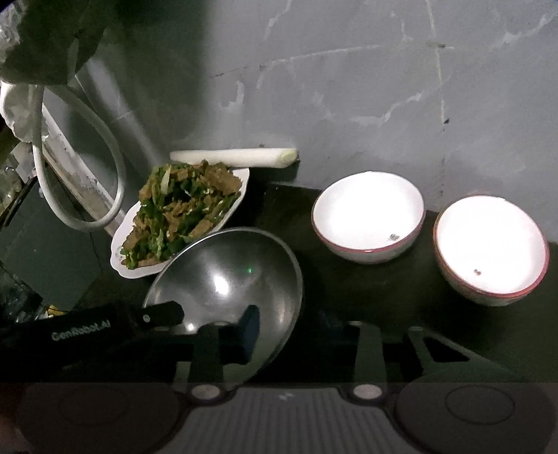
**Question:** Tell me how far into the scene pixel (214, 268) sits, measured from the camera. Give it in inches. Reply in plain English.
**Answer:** The camera depth at pixel (214, 268) is 7.9 inches.

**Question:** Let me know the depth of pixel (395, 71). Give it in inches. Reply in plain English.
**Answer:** From the viewpoint of this photo, pixel (395, 71) is 6.0 inches away.

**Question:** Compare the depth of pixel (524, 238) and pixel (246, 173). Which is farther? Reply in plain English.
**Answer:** Between pixel (524, 238) and pixel (246, 173), the one lying at greater depth is pixel (246, 173).

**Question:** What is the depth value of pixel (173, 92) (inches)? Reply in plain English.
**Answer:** Pixel (173, 92) appears at a camera distance of 11.6 inches.

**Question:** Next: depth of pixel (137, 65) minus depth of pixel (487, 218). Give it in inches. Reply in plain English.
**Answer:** The range offset of pixel (137, 65) beyond pixel (487, 218) is 5.2 inches.

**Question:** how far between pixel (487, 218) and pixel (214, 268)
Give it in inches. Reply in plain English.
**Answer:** Straight-line distance, pixel (487, 218) to pixel (214, 268): 8.0 inches.

